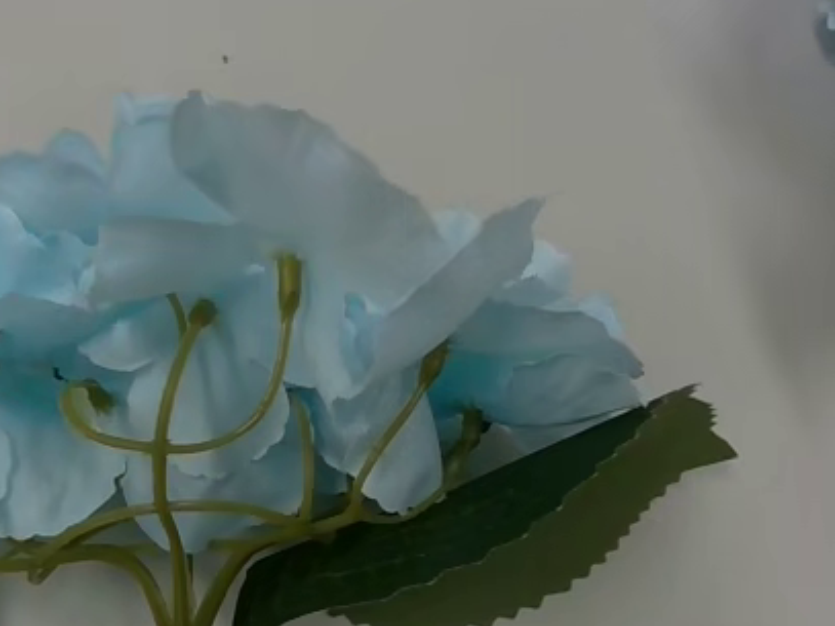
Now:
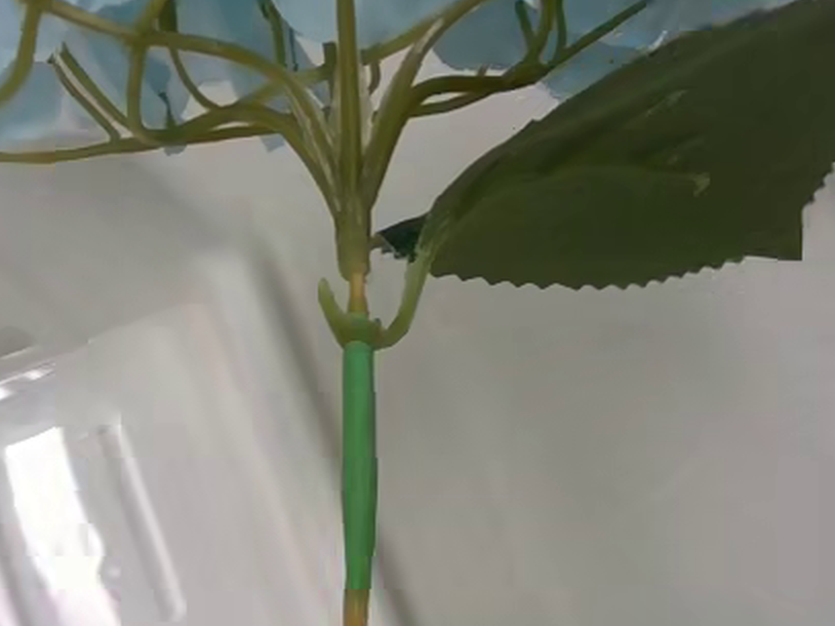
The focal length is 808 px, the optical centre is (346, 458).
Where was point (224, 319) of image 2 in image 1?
out of view
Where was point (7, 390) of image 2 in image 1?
out of view
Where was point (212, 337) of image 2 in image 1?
out of view
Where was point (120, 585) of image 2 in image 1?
out of view
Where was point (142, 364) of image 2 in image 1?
out of view
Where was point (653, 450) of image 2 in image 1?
out of view
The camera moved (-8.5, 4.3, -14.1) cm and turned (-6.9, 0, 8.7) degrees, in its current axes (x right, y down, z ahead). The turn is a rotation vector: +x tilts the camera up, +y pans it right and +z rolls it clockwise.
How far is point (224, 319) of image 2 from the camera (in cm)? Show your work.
Match in image 1: out of view, so can't triangulate
Estimated depth ≈ 32.4 cm
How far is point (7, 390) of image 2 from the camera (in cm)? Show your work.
Match in image 1: out of view, so can't triangulate
Estimated depth ≈ 31.8 cm
